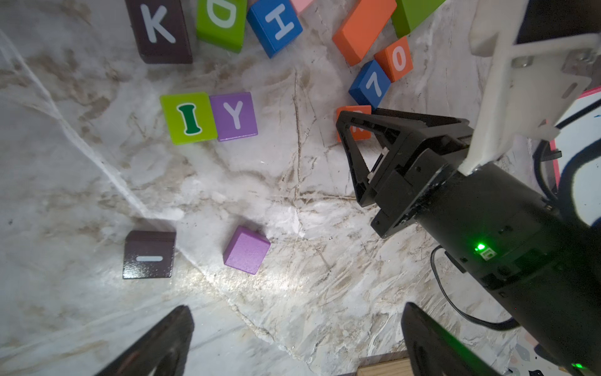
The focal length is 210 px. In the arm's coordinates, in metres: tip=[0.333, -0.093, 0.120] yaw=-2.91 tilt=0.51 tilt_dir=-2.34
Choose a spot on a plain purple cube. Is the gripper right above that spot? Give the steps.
Plain purple cube: pixel (249, 246)
Where the gripper would land: (249, 238)
Gap right in the picture ≈ -0.002 m
Gap up in the picture ≈ -0.007 m
Picture right, in the arm's axes = (cos(yaw), sin(yaw)) = (cos(-2.91), sin(-2.91)) = (-0.973, -0.230)
Picture up, in the arm's axes = (-sin(yaw), cos(yaw)) = (0.230, -0.973)
Move = gap right * picture right + gap up * picture up = -0.002 * (-0.973, -0.230) + (-0.007) * (0.230, -0.973) = (0.000, 0.007) m
Target = tip + move = (0.333, -0.093) + (0.000, 0.007) = (0.333, -0.086) m
Distance to move = sqrt(0.000^2 + 0.007^2) = 0.007 m
Lined up (within 0.02 m)? 0.007 < 0.02, so yes
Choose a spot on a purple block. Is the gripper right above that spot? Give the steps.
Purple block: pixel (232, 106)
Where the gripper would land: (249, 238)
Gap right in the picture ≈ -0.009 m
Gap up in the picture ≈ 0.097 m
Picture right, in the arm's axes = (cos(yaw), sin(yaw)) = (cos(-2.91), sin(-2.91)) = (-0.973, -0.230)
Picture up, in the arm's axes = (-sin(yaw), cos(yaw)) = (0.230, -0.973)
Move = gap right * picture right + gap up * picture up = -0.009 * (-0.973, -0.230) + 0.097 * (0.230, -0.973) = (0.031, -0.092) m
Target = tip + move = (0.333, -0.093) + (0.031, -0.092) = (0.364, -0.185) m
Distance to move = sqrt(0.031^2 + (-0.092)^2) = 0.097 m
Lined up (within 0.02 m)? 0.097 >= 0.02, so no
